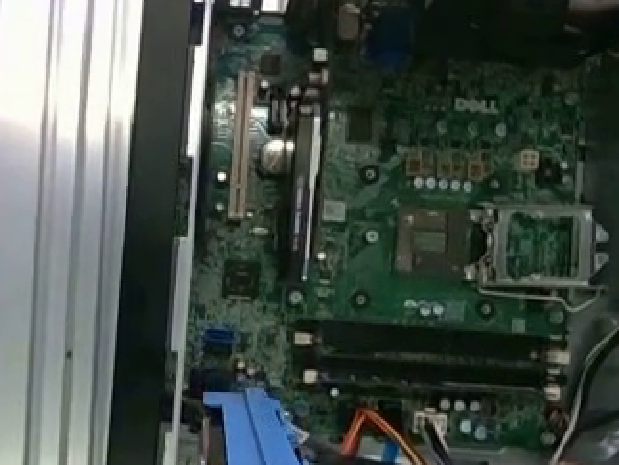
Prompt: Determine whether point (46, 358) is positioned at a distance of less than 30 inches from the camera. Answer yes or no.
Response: Yes

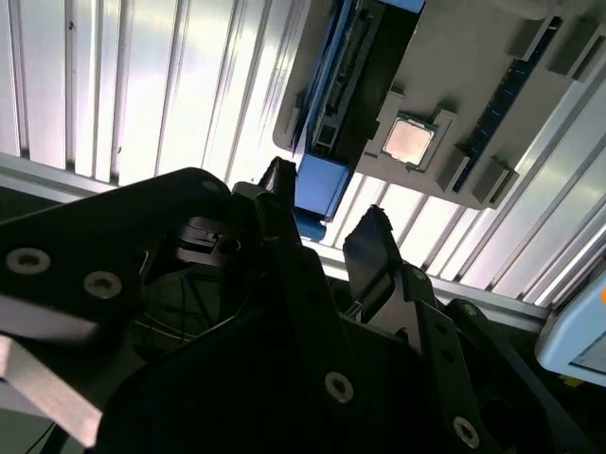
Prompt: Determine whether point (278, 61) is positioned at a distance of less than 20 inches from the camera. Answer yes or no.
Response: Yes

